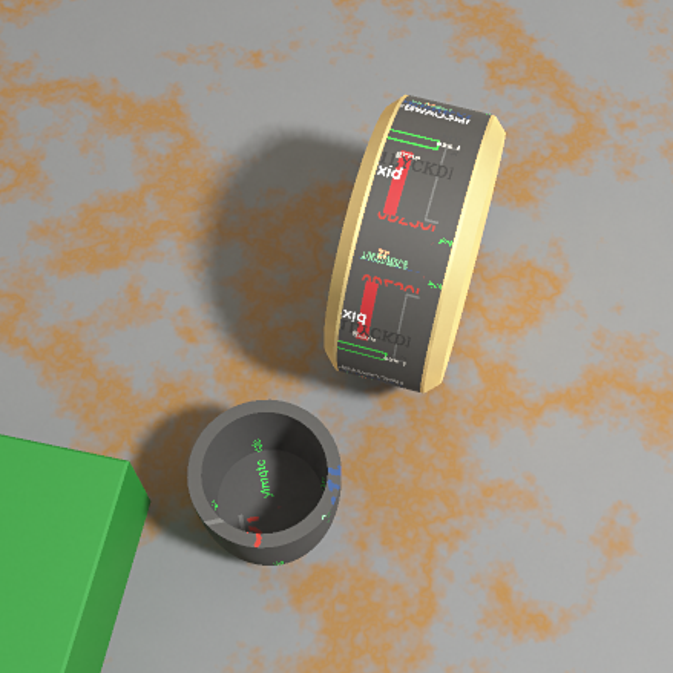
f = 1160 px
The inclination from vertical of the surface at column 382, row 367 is 3°.
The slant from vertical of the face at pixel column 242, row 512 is 90°.
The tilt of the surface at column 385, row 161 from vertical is 87°.
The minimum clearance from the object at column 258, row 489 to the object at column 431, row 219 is 0.015 m.
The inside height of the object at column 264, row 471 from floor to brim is 0.028 m.
